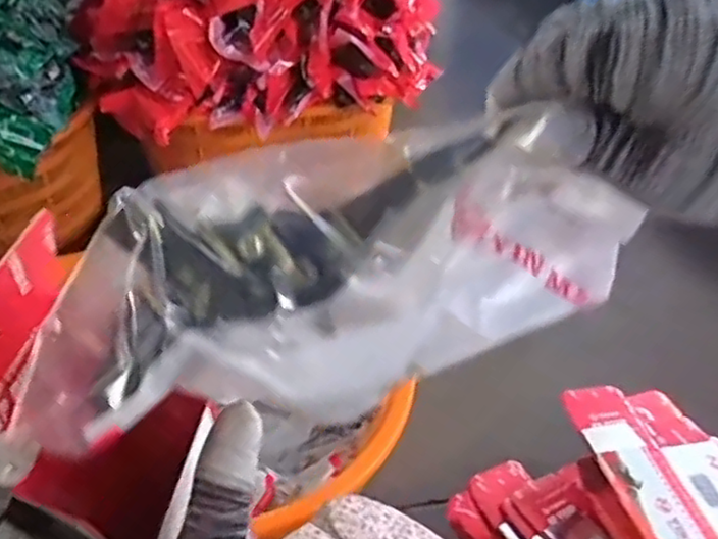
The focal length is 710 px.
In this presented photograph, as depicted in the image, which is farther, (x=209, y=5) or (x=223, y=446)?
(x=209, y=5)

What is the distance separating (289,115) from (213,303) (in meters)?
1.057

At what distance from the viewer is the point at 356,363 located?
0.754 ft

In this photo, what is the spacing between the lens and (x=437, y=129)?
1304mm

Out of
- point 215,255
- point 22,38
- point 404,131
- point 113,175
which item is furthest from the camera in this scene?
point 113,175

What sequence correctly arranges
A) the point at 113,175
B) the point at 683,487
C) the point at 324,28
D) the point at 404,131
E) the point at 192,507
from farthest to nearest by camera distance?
the point at 113,175 → the point at 404,131 → the point at 324,28 → the point at 683,487 → the point at 192,507

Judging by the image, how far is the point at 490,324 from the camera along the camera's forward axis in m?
0.238

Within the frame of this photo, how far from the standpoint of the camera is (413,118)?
1293mm

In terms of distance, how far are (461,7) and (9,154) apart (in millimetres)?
1980

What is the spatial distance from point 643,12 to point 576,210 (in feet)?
0.263

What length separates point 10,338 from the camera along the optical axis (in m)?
0.245

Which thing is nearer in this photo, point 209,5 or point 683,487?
point 683,487

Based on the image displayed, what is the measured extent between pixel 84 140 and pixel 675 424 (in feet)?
3.504

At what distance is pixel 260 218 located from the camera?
0.717ft

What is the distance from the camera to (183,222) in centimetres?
21.6

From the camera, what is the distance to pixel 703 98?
223 millimetres

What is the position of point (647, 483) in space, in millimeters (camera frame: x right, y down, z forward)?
(290, 216, 735)

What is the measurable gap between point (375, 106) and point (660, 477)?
0.772 metres

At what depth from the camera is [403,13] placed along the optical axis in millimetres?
1222

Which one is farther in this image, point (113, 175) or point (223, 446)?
point (113, 175)

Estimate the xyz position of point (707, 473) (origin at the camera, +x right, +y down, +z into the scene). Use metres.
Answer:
(0.361, 0.212, 0.760)

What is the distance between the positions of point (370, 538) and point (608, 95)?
398 millimetres

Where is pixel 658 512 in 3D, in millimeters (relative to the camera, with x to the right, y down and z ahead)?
(293, 239, 714)
